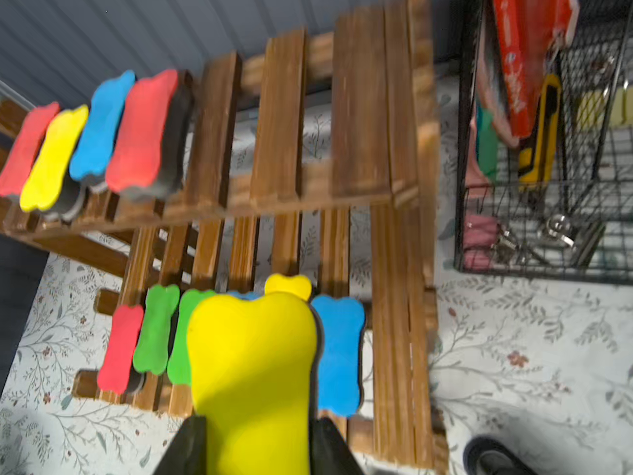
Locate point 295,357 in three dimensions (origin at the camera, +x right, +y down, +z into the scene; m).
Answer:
(-0.007, 0.032, 0.093)

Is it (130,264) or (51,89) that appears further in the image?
(51,89)

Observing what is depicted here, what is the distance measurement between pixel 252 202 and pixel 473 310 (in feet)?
0.977

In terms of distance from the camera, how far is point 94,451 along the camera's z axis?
419 mm

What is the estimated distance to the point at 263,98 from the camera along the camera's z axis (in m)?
0.186

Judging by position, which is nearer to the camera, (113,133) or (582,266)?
(113,133)

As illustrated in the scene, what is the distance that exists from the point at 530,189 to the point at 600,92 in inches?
5.11

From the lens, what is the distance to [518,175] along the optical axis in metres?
0.387

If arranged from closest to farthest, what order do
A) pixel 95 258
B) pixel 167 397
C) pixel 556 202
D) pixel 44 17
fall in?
pixel 167 397
pixel 95 258
pixel 556 202
pixel 44 17

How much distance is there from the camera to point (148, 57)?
493 mm

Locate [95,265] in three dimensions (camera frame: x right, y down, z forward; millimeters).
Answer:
(-220, 26, 295)

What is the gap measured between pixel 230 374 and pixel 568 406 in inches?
13.94

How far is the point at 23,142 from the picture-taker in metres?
0.211

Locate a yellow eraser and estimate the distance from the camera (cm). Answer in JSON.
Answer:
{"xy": [254, 366], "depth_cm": 9.1}

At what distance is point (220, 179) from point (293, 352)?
11.0 cm

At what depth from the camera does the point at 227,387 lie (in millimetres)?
88

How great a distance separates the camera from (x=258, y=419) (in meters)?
0.085

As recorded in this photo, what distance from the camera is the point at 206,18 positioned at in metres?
0.440
